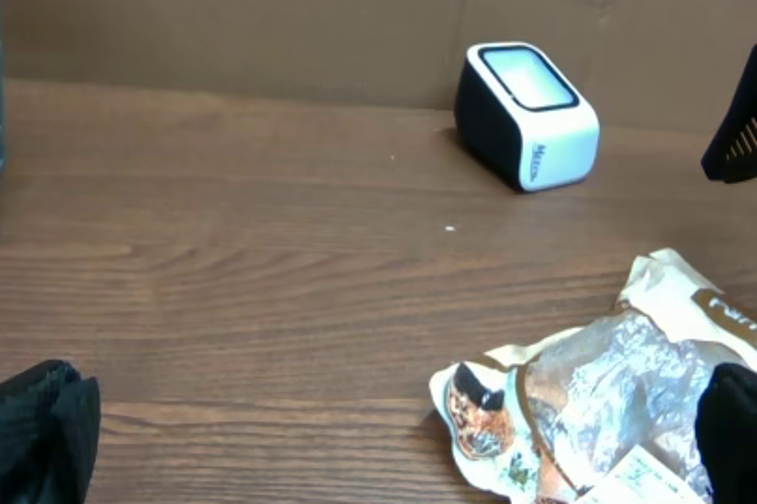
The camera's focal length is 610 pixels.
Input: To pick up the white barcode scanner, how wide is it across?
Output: 6 inches
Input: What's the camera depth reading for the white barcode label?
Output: 10 inches
